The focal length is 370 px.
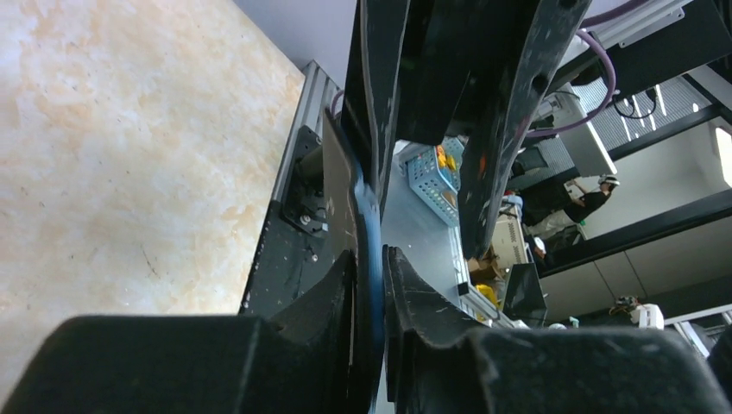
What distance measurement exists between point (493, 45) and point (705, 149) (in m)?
5.14

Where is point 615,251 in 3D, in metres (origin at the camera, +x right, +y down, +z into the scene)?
(2.612, 0.475, 3.960)

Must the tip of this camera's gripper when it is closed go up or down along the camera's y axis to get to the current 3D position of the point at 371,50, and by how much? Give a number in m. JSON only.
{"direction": "up", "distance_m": 0.085}

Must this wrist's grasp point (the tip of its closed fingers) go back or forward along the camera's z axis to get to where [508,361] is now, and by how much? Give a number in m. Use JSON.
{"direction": "back", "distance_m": 0.112}

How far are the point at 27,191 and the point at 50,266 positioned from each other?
0.06m

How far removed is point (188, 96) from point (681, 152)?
5.04 metres

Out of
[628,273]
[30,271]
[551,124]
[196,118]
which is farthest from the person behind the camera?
[628,273]

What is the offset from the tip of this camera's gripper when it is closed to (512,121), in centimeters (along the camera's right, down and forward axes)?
(6.1, -5.7, 1.3)

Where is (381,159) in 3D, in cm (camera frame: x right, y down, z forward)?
(0.4, -2.0, 15.8)

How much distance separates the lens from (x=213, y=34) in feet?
1.74

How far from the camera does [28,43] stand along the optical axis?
317 mm

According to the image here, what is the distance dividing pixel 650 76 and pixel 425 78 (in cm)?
86.2

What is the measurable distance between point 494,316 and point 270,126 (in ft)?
2.24

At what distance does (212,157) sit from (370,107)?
33.0 centimetres

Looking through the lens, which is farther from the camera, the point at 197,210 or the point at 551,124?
the point at 551,124

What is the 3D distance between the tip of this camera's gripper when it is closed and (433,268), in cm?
66.1

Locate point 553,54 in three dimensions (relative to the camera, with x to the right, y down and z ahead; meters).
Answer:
(0.077, -0.065, 0.158)

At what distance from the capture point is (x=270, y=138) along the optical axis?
537 mm

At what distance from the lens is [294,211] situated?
496 mm

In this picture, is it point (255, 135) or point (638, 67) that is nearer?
point (255, 135)

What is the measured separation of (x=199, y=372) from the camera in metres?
0.03

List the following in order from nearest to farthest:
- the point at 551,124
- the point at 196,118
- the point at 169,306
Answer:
the point at 169,306, the point at 196,118, the point at 551,124

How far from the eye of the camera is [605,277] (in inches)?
160.41

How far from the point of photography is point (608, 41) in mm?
699

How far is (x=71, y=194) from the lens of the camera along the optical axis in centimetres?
29.4

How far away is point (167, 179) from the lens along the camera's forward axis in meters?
0.37

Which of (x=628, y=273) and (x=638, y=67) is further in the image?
(x=628, y=273)
